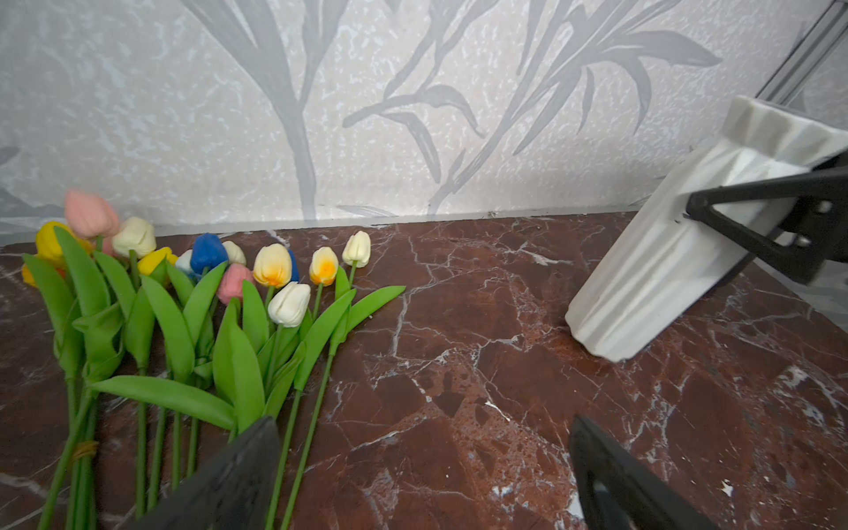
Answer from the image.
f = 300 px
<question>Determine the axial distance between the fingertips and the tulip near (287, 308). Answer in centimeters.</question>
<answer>The approach depth from the fingertips to the tulip near (287, 308) is about 18cm.</answer>
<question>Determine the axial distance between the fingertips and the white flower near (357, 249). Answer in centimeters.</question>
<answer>The approach depth from the fingertips to the white flower near (357, 249) is about 28cm.</answer>
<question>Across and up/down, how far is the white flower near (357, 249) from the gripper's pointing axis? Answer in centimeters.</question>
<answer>The in-plane displacement from the gripper axis to the white flower near (357, 249) amounts to 8cm to the left and 6cm down.</answer>
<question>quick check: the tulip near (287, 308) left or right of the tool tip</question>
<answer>To line up with the tulip near (287, 308), the gripper must shift left.</answer>
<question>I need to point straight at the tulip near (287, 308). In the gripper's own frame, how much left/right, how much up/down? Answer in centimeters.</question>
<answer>The sideways and vertical offset from the gripper's axis to the tulip near (287, 308) is 13cm to the left and 8cm down.</answer>
